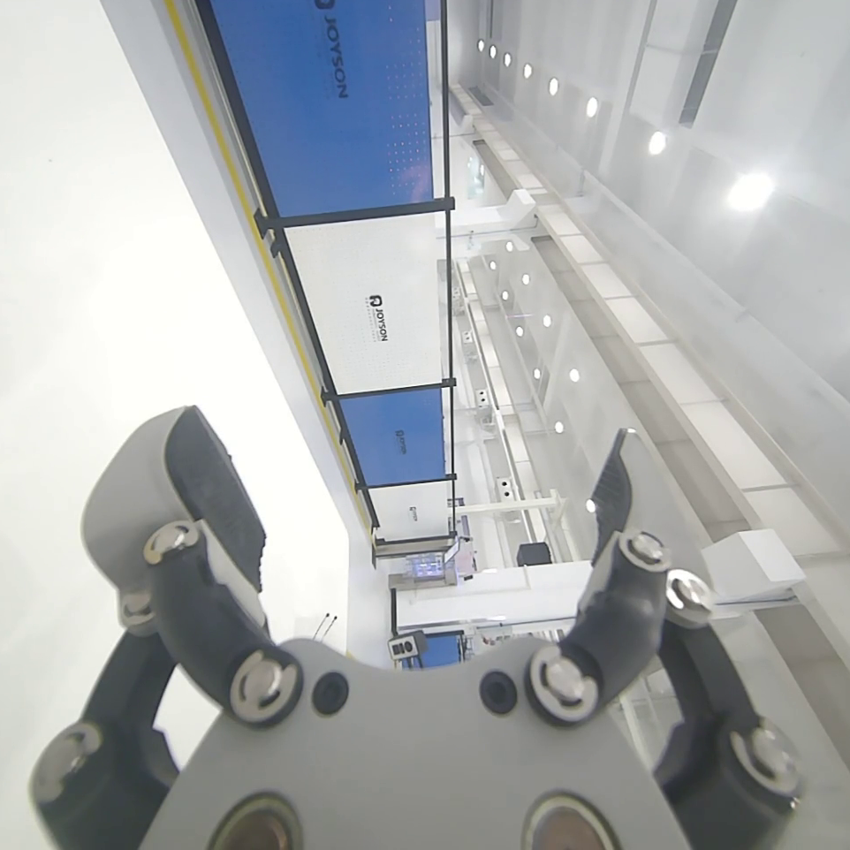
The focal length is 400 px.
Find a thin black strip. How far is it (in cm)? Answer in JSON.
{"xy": [356, 216], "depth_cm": 212.9}
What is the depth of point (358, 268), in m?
2.212
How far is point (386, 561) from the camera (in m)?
4.441
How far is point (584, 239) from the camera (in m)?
4.588
